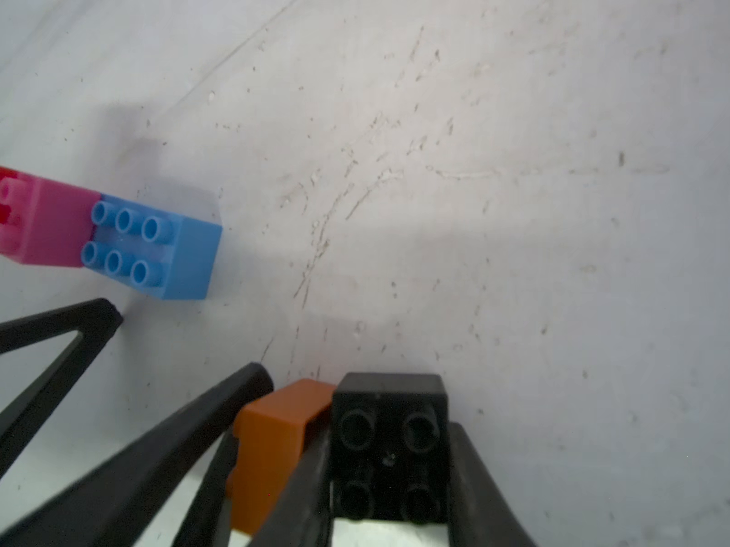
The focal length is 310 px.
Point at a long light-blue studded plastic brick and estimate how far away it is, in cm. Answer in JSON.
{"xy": [150, 247], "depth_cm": 12.1}
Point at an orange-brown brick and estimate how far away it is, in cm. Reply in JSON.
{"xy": [278, 424], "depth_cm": 8.2}
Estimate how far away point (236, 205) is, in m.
0.14
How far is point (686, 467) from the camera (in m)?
0.08
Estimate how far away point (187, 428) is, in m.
0.08
